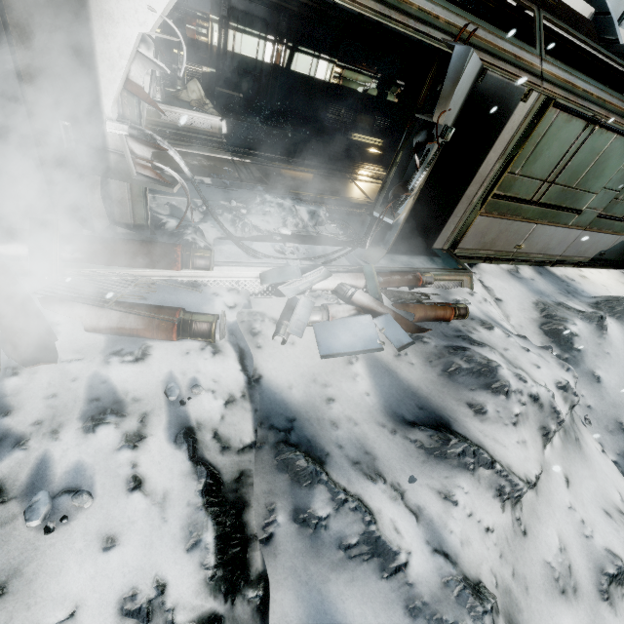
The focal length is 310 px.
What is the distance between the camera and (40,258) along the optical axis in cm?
310

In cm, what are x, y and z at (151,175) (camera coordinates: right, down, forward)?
(-162, -139, 316)

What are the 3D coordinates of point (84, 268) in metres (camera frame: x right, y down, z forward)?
(-2.42, -0.46, 3.32)

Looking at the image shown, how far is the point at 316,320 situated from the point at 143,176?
7.84 feet

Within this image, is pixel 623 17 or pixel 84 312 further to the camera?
pixel 623 17

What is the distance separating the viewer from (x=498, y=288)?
638cm

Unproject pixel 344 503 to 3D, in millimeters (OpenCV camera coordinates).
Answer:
(255, 1497, 2438)

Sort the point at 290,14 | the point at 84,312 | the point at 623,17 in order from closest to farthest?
the point at 84,312 < the point at 290,14 < the point at 623,17

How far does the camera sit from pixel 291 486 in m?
2.59

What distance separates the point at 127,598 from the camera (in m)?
1.63

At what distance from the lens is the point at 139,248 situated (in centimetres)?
345

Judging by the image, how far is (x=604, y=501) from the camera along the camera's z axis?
373cm

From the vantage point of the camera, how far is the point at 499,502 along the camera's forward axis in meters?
2.90

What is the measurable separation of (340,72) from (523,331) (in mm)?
10416

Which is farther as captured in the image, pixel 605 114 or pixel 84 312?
pixel 605 114

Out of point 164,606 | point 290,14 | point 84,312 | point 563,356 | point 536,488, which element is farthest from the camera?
point 290,14

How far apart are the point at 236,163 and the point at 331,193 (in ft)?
8.32

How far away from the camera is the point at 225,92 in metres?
9.24

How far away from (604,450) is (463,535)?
3.65 m

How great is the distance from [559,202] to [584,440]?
14.9 feet

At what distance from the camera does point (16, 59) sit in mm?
2488

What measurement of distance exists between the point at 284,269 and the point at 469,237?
13.2ft

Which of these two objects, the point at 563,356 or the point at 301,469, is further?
the point at 563,356
